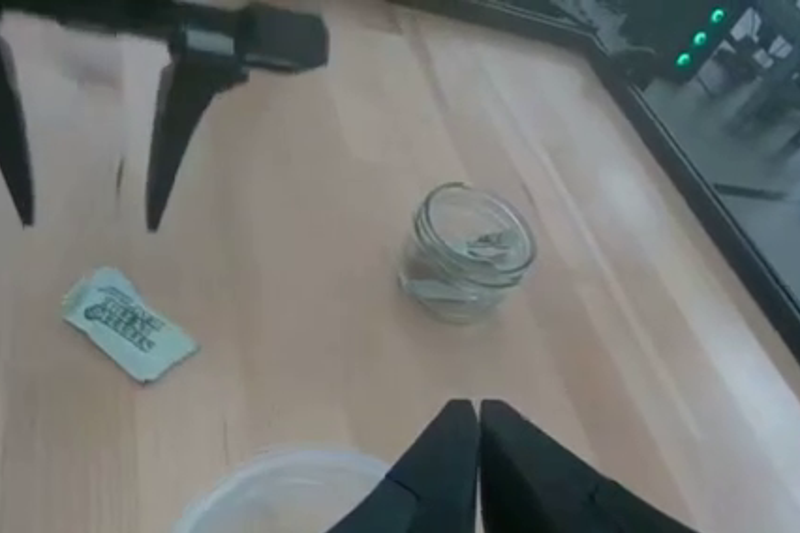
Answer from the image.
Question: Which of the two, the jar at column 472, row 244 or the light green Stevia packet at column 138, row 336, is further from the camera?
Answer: jar

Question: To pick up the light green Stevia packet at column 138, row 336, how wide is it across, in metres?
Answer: 0.03

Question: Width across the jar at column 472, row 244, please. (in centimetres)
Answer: 7

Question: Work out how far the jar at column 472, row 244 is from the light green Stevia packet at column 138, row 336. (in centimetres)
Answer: 18

